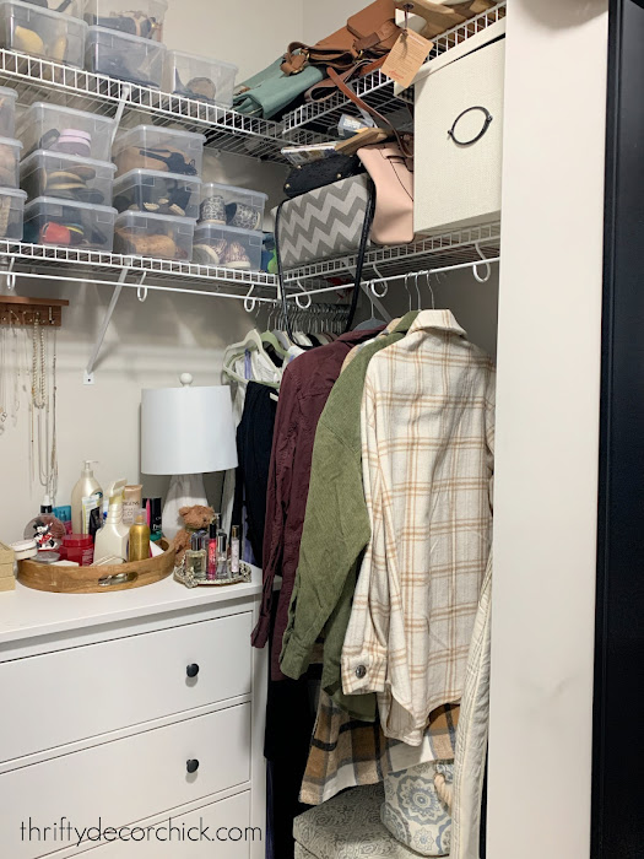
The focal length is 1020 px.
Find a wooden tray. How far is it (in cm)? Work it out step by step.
Pixel: (96, 574)
Edges: (19, 581), (173, 568)
Size in pixels = sqrt((173 - 19)^2 + (581 - 568)^2) = 155 px
Physical size ≈ 34.5 cm
Distance from the camera = focal length * physical size / size in pixels = 1020 * 34.5 / 155 = 227.0 cm
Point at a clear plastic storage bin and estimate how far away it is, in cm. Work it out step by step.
Pixel: (66, 131)
Edges: (19, 123), (111, 140)
Size in pixels = sqrt((111 - 19)^2 + (140 - 123)^2) = 94 px
Physical size ≈ 20.8 cm
Distance from the camera = focal length * physical size / size in pixels = 1020 * 20.8 / 94 = 225.7 cm
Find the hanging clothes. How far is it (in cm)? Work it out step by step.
Pixel: (423, 520)
Edges: (405, 741), (442, 311)
Size in pixels = sqrt((442 - 405)^2 + (741 - 311)^2) = 432 px
Physical size ≈ 89.1 cm
Distance from the camera = focal length * physical size / size in pixels = 1020 * 89.1 / 432 = 210.4 cm
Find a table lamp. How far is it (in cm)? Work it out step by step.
Pixel: (187, 442)
Edges: (171, 539), (189, 373)
Size in pixels = sqrt((189 - 171)^2 + (539 - 373)^2) = 167 px
Physical size ≈ 40.5 cm
Distance from the camera = focal length * physical size / size in pixels = 1020 * 40.5 / 167 = 247.4 cm
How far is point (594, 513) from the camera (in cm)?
165.7
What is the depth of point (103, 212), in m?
2.31
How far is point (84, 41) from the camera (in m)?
2.30
